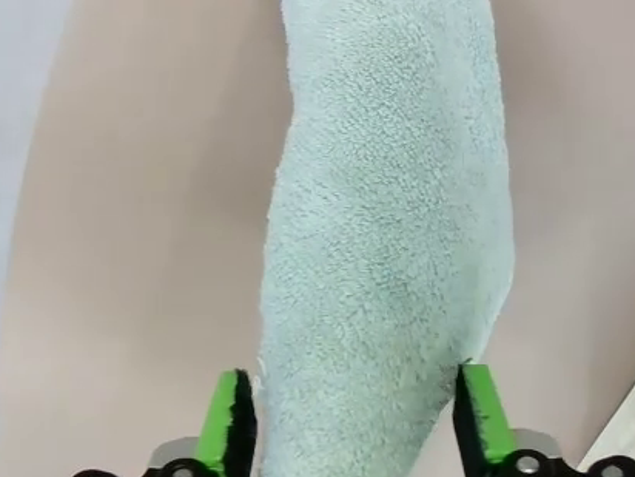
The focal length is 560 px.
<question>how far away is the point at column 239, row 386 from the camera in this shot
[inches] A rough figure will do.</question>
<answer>5 inches</answer>
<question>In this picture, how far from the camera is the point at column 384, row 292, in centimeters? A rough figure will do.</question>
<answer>14 centimeters</answer>
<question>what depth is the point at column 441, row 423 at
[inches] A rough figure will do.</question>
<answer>12 inches</answer>
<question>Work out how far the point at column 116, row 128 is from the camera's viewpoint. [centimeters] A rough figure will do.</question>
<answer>28 centimeters</answer>
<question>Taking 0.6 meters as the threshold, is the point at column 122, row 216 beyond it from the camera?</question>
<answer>no</answer>
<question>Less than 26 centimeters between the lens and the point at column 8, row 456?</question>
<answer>no</answer>
